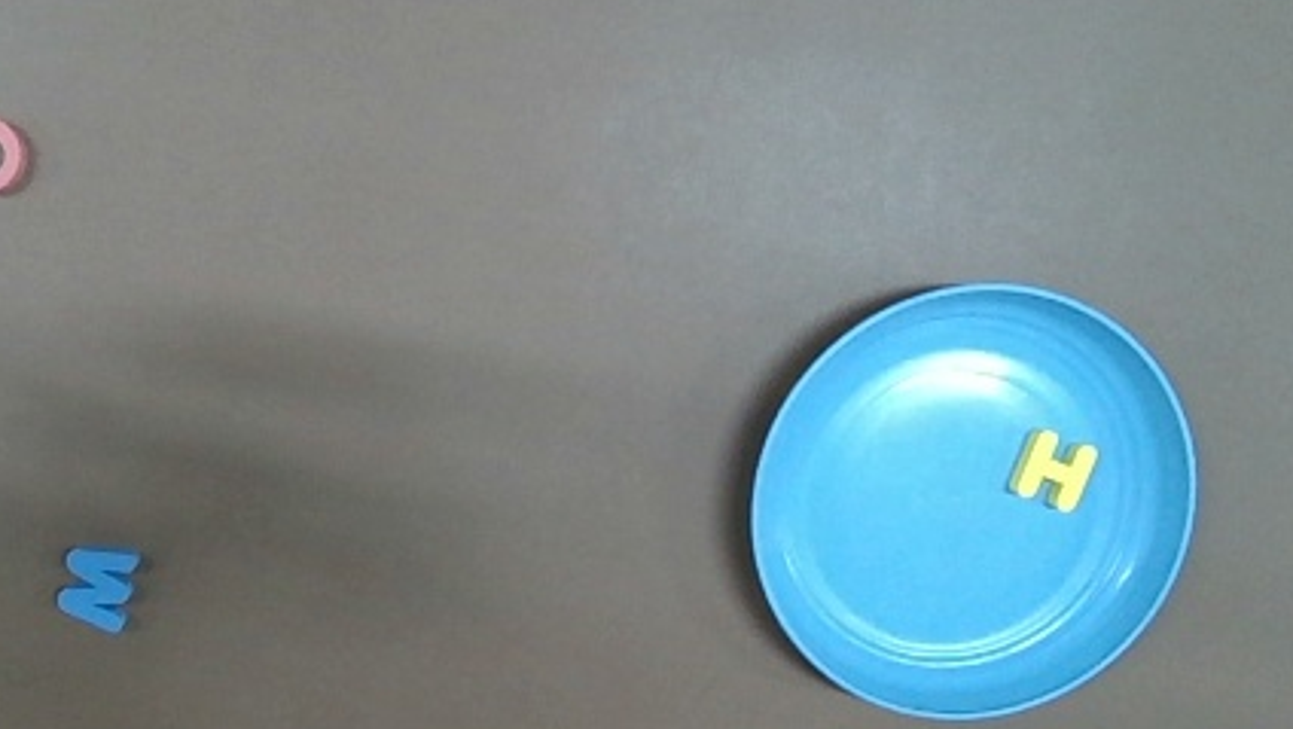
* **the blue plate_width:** 19.6 cm
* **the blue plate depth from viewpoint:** 53.6 cm
